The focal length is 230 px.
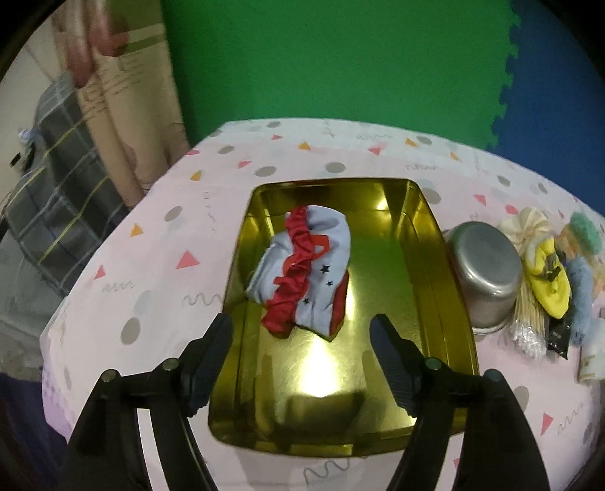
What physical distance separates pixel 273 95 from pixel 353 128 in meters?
0.205

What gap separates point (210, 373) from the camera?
80 mm

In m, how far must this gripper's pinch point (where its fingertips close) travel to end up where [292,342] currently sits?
0.068

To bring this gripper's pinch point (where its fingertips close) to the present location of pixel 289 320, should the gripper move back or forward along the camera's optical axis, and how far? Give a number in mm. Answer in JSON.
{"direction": "forward", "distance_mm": 47}

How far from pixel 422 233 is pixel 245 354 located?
19.9 cm

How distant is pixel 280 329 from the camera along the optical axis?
0.173 metres

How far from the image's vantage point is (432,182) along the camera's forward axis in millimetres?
289

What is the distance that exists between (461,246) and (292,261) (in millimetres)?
157

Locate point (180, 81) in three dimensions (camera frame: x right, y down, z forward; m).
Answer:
(-0.338, -0.491, 0.444)

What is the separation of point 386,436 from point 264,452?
3.72 inches

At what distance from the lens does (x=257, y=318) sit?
20.1cm

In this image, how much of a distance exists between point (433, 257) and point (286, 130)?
0.381 metres

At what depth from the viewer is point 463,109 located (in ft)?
1.012

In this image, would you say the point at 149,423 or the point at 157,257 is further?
the point at 157,257

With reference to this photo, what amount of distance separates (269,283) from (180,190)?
0.261 m

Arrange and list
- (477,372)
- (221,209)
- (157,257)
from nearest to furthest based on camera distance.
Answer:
(477,372) < (157,257) < (221,209)

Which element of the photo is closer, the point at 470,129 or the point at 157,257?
the point at 157,257

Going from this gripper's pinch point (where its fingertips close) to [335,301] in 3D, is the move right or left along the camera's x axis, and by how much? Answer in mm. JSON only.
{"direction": "right", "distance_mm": 27}

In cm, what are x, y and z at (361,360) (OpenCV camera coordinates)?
(4.8, 8.4, 17.1)

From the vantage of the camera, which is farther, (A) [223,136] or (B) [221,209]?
(A) [223,136]

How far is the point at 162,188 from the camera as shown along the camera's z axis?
0.356m

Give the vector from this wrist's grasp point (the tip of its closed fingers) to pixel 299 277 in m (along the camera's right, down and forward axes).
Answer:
(-0.002, -0.018, 0.061)

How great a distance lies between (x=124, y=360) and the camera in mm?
175

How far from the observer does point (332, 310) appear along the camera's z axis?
0.177m

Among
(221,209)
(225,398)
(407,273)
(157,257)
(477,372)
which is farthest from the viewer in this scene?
(221,209)

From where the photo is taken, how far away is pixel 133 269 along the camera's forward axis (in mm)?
250

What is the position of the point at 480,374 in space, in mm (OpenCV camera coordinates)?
(160, 106, 141)
